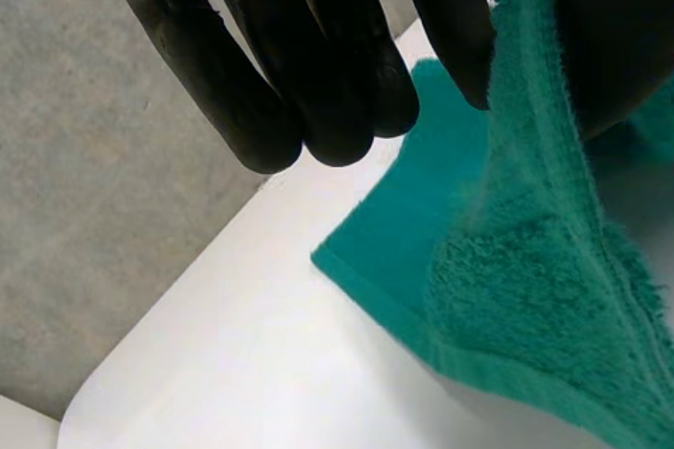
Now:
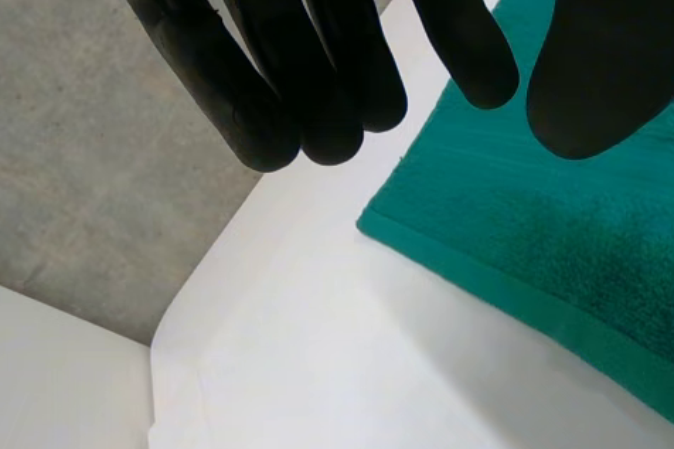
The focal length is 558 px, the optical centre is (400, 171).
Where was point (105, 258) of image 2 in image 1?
[24, 323]
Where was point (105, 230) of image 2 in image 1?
[28, 294]
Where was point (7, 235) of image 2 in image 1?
out of view
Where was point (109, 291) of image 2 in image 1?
[24, 358]
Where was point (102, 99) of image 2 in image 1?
[44, 160]
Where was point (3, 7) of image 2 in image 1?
out of view
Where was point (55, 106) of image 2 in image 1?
out of view
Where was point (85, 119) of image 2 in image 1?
[22, 179]
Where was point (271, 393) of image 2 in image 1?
out of view
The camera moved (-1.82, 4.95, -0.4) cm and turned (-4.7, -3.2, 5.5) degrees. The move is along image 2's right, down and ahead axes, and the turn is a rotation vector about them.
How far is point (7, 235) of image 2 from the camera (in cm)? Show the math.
In image 1: out of view, so can't triangulate
Depth by eye ≈ 56.2 cm
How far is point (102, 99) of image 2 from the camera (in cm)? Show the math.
In image 1: (44, 160)
Lens distortion: small
Corrected for the turn = (44, 160) rotated by (4.7, 3.2, -5.5) degrees = (84, 147)
Shift in y = 147 - 99 = 48 px
Pixels from centre = 147 - 171 = -24 px
Depth = (focal length × move down - pixels from centre × move ahead) / shift = (558 × 4.95 - (-24) × (-0.4)) / 48 = (2762.1 - 9.6) / 48 = 2752.5 / 48 = 57.3 cm
